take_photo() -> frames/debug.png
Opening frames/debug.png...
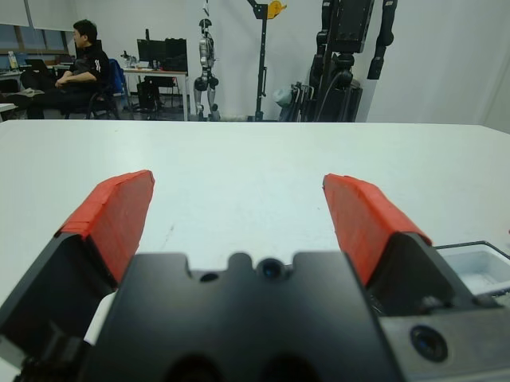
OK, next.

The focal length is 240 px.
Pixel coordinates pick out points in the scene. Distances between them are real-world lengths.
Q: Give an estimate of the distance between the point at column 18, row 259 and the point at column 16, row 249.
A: Around 16 mm.
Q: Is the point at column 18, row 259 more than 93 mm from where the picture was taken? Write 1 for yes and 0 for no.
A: 1
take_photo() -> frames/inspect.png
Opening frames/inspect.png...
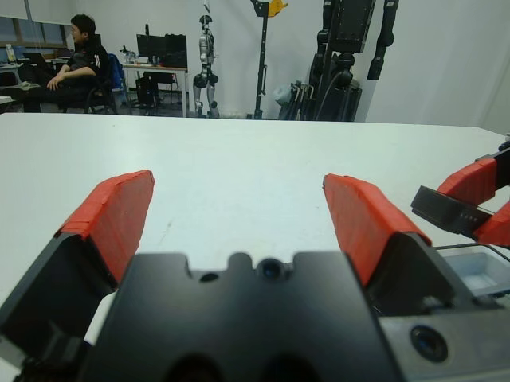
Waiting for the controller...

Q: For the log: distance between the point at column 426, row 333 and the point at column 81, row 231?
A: Just about 88 mm.
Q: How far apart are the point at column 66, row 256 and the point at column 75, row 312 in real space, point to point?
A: Around 18 mm, point to point.
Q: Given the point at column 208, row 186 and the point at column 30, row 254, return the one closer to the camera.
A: It looks like the point at column 30, row 254 is nearer.
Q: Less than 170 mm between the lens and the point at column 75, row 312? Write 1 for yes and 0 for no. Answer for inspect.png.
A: 1
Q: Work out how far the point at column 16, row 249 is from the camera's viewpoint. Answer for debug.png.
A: Its depth is about 208 mm.
